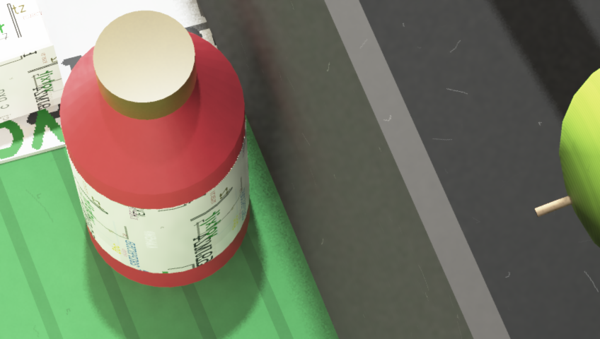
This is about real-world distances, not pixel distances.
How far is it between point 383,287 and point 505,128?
0.559 feet

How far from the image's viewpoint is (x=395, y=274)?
570 millimetres

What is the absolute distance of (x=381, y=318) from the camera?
0.620 m

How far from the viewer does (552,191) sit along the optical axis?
2.438 feet

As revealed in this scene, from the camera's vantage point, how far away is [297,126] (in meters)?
0.647

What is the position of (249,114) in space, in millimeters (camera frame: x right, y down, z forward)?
(-18, -19, 747)

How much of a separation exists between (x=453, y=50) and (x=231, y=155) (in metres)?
0.134

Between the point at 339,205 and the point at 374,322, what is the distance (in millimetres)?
39

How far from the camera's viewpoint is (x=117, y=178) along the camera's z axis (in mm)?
651

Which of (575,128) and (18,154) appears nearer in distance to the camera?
(575,128)

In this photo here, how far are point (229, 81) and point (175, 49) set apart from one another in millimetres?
37

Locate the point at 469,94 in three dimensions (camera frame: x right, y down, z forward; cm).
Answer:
(6.0, -2.7, 75.7)

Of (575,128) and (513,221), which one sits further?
(513,221)

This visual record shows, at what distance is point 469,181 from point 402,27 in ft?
0.209

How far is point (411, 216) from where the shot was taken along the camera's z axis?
1.700 ft

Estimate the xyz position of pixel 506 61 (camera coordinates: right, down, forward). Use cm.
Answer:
(7.4, -3.9, 76.2)

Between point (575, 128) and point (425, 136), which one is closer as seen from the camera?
point (575, 128)

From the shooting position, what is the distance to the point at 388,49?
2.504ft

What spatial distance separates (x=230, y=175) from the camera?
673 mm

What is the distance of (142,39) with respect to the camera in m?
0.629

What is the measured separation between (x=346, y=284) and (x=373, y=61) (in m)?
0.155
